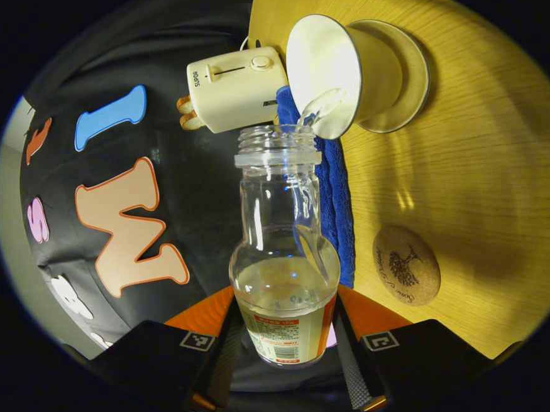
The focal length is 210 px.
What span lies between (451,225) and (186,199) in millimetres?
473

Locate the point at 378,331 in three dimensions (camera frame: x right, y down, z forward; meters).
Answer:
(0.047, 0.068, 0.067)

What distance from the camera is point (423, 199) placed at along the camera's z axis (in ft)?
0.39

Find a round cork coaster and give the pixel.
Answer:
[407, 265]

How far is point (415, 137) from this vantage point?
4.28 inches

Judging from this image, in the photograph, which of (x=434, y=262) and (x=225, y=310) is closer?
(x=225, y=310)

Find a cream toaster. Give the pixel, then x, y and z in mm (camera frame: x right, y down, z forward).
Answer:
(236, 89), at (-54, -176, 224)

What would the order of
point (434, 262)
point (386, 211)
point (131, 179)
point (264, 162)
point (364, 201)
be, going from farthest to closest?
point (131, 179) > point (364, 201) > point (386, 211) > point (434, 262) > point (264, 162)

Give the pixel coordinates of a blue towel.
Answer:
[335,211]

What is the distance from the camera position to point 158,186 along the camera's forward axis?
42.1cm

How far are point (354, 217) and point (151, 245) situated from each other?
45.5 cm

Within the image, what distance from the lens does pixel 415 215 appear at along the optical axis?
0.13 metres

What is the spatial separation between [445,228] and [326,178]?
14.0 centimetres

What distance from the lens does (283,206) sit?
82 mm

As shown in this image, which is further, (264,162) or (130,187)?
(130,187)

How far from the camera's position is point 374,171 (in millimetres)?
169

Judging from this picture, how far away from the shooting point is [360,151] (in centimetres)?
18.0

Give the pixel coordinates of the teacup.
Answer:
[327,73]

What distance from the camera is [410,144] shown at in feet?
0.38

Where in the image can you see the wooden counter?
(484, 180)

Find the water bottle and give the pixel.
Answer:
(285,249)

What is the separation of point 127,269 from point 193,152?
38.8cm

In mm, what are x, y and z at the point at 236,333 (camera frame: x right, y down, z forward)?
(-23, 81, 90)
